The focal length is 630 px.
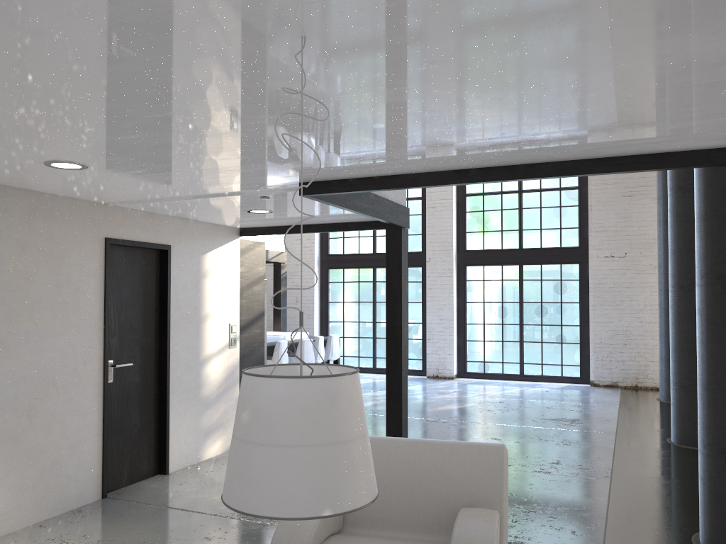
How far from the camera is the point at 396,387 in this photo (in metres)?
5.72

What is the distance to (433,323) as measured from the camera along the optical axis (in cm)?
1231

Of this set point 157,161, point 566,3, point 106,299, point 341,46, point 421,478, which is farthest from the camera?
point 106,299

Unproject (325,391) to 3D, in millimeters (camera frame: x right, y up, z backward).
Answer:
(-98, -283, -1620)

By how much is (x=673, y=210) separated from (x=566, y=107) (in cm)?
497

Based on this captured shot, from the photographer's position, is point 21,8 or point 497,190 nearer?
point 21,8

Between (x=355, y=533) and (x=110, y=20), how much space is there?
2535 mm

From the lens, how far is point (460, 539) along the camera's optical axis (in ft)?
8.60

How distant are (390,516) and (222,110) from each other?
2092 mm

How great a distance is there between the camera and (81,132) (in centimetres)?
283

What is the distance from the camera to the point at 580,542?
13.0 feet

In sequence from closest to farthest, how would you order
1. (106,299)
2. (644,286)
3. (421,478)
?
1. (421,478)
2. (106,299)
3. (644,286)

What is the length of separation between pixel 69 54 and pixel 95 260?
10.3 ft

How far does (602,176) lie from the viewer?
1116 cm

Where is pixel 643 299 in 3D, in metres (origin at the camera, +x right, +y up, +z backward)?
(4.84, -0.30, -10.85)

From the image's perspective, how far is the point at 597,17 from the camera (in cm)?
167

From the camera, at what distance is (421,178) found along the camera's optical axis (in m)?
3.71

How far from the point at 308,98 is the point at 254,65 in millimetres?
357

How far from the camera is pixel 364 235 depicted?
1328cm

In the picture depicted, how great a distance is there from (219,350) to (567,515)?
352cm

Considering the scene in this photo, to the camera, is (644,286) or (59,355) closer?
(59,355)

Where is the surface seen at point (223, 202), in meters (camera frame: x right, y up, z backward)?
(-1.07, 0.61, -4.84)
